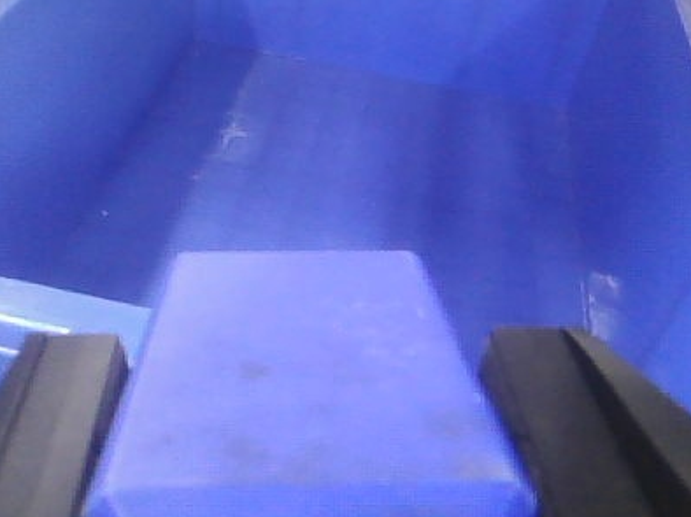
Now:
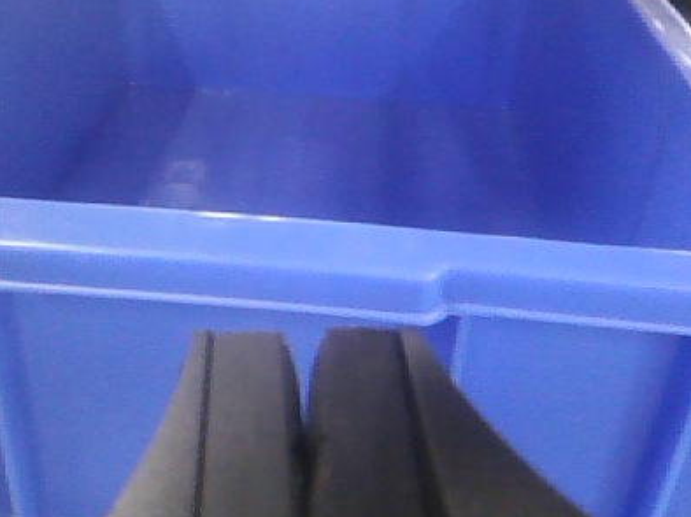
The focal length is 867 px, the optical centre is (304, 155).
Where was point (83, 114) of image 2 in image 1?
[148, 78]
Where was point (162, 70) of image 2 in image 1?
[227, 29]
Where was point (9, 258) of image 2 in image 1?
hidden
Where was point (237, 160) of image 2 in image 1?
[291, 140]
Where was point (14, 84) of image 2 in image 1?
[88, 67]
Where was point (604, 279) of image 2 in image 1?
hidden
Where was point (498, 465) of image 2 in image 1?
on the gripper
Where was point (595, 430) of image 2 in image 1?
out of view
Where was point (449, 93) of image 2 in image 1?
[508, 86]
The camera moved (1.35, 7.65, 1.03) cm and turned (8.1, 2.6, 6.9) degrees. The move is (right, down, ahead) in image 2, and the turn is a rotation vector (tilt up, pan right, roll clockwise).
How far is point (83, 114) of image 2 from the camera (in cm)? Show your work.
Same point in image 1: (148, 78)
Lens distortion: small
With the camera's turn undone = (148, 78) rotated by (-8.1, -2.6, -6.9) degrees = (106, 222)
Shift in y = 222 − 114 = 108 px
Pixels from centre = 222 − 155 = 67 px
Depth = (focal length × move down − pixels from centre × move ahead) / shift = (867 × 7.65 − 67 × 1.03) / 108 = (6632.55 − 69.01) / 108 = 6563.54 / 108 = 60.8 cm
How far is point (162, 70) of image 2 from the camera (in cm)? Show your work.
Same point in image 1: (227, 29)
Lens distortion: small
With the camera's turn undone = (227, 29) rotated by (-8.1, -2.6, -6.9) degrees = (181, 164)
Shift in y = 164 − 70 = 94 px
Pixels from centre = 164 − 155 = 9 px
Depth = (focal length × move down − pixels from centre × move ahead) / shift = (867 × 7.65 − 9 × 1.03) / 94 = (6632.55 − 9.27) / 94 = 6623.28 / 94 = 70.5 cm
